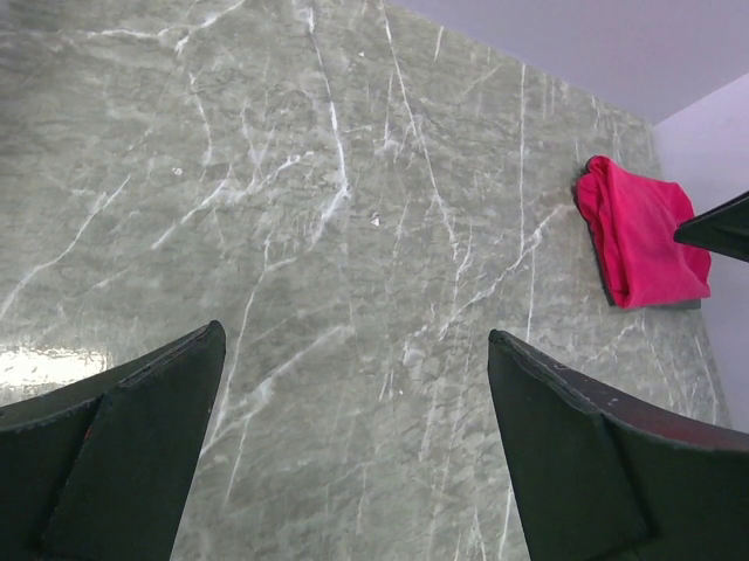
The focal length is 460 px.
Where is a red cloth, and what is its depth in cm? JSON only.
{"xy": [633, 213], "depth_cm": 58.7}
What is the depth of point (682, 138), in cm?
79.6
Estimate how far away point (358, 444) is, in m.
0.366
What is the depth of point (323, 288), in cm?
38.9
